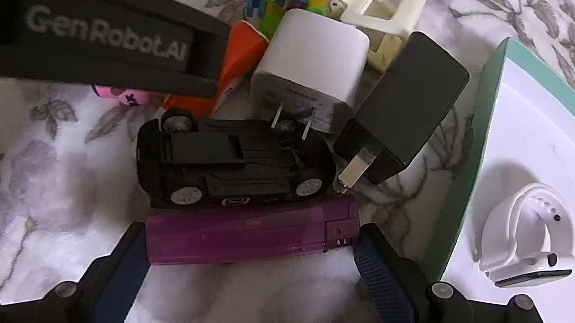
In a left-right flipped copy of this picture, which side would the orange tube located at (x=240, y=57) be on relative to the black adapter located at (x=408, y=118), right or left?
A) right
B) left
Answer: A
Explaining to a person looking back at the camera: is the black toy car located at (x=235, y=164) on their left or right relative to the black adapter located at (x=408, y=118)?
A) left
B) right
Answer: B
